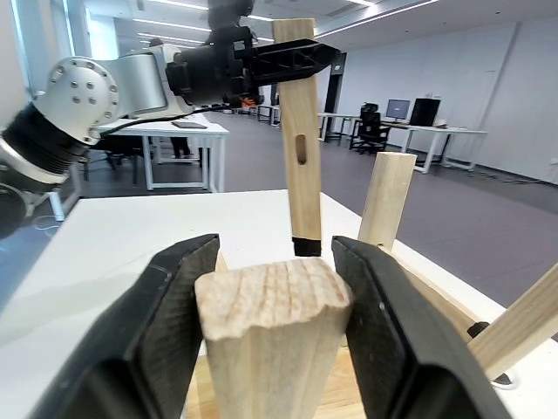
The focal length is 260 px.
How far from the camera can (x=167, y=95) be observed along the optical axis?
255mm

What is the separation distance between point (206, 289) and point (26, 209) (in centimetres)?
31.7

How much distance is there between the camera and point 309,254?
20.8cm

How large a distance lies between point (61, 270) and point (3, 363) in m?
0.17

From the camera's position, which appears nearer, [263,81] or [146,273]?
[146,273]

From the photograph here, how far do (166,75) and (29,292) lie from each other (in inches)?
13.61

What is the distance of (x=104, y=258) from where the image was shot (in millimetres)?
446

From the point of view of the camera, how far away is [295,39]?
0.20 metres

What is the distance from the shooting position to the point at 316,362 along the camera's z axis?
8.1 centimetres

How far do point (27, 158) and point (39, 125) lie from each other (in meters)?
0.03

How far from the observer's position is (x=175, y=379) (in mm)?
67

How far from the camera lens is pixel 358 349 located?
0.244ft

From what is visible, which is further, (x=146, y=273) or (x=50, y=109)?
(x=50, y=109)

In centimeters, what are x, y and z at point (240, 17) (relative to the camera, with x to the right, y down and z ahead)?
(-3.1, -17.0, 21.8)

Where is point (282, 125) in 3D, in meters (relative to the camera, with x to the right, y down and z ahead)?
(0.003, -0.071, 0.188)

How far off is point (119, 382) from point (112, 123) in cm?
29.5

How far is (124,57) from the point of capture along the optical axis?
9.69 inches

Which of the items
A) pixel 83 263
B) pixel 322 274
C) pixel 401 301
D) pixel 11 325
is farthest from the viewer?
pixel 83 263

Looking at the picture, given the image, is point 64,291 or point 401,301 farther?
point 64,291

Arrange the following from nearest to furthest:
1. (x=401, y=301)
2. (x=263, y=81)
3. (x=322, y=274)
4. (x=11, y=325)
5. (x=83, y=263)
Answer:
(x=401, y=301) → (x=322, y=274) → (x=263, y=81) → (x=11, y=325) → (x=83, y=263)

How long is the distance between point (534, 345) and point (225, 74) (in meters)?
0.29

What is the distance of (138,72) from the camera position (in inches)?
9.76

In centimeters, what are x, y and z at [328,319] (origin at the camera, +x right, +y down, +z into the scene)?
(1.4, 2.6, 7.3)
